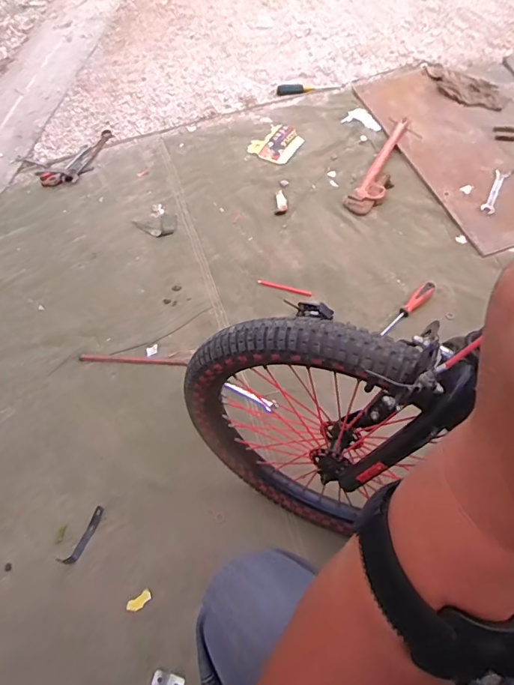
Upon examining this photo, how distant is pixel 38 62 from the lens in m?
1.590

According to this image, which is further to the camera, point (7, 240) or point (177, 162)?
point (177, 162)

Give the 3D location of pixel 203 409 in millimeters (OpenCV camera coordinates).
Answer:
(-86, 108, 756)

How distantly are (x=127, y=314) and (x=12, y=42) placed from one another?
49.70 inches

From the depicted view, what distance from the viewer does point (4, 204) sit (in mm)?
1287

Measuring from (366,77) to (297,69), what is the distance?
0.232m

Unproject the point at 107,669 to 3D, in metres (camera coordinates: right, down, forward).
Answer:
(-0.251, 0.550, 0.791)

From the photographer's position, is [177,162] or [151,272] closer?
[151,272]

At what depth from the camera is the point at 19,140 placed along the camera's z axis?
1.432 m

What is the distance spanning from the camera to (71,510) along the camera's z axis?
2.944 feet

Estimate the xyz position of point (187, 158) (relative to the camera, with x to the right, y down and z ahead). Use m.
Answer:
(-0.204, -0.542, 1.388)

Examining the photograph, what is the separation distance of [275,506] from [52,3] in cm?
202.3

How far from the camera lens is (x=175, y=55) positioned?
5.466ft

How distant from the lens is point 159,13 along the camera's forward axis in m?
1.802

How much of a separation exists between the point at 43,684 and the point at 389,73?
185.4 centimetres

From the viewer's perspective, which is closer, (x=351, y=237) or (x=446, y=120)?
(x=351, y=237)

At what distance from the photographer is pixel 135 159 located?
55.23 inches

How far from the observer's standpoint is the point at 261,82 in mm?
1581

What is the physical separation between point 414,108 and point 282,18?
0.694m

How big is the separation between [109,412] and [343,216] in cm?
77.8

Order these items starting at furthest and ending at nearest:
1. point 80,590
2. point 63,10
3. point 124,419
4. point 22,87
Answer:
1. point 63,10
2. point 22,87
3. point 124,419
4. point 80,590

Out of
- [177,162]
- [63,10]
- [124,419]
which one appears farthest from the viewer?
[63,10]

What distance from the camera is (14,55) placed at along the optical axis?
1.609m
